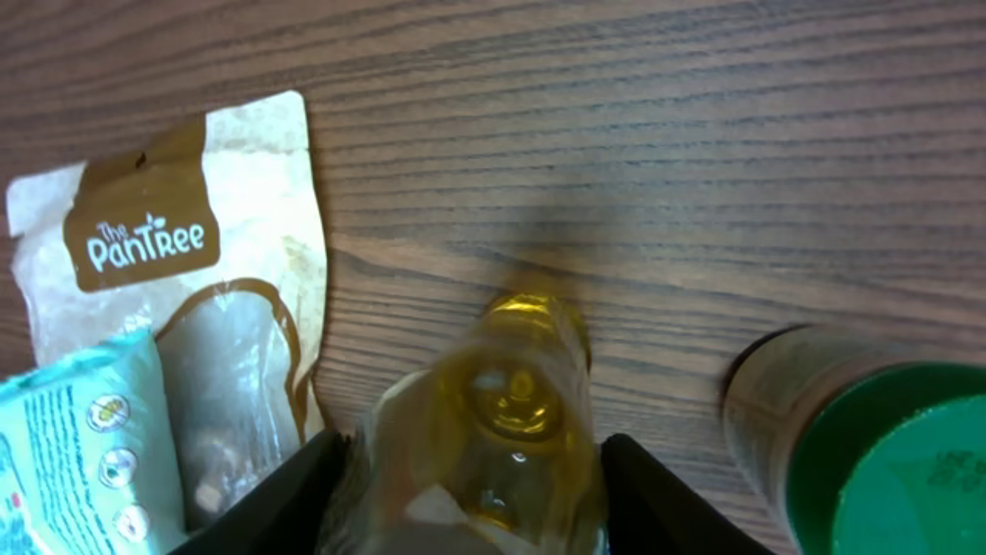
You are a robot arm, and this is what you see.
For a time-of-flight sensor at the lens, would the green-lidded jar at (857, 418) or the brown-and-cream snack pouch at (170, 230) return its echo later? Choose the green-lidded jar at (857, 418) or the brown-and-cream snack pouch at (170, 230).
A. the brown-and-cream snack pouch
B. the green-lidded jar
A
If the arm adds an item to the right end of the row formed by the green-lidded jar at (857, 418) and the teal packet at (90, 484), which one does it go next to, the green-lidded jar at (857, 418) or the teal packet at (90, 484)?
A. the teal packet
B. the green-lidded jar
B
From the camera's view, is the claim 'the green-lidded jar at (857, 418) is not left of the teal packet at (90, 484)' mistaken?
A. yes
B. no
B
